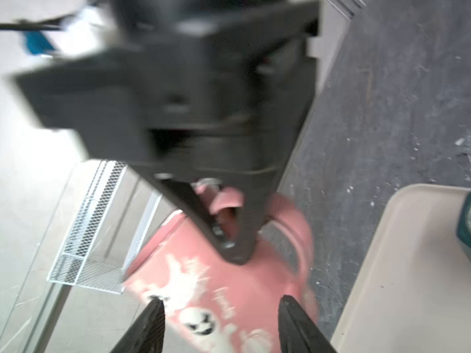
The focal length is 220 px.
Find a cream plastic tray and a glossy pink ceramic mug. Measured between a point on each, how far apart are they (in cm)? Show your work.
Cream plastic tray: pixel (434, 330), depth ~ 23.3 cm
Glossy pink ceramic mug: pixel (222, 298), depth ~ 11.6 cm
Gap across the image ~ 24.1 cm
Depth gap = 23.3 - 11.6 = 11.7 cm
Total distance = sqrt(gap across the image**2 + depth gap**2) = sqrt(24.1**2 + 11.7**2) = 26.8 cm
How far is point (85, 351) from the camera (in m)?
0.541
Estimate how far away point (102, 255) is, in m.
0.526
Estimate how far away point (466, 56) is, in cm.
30.9
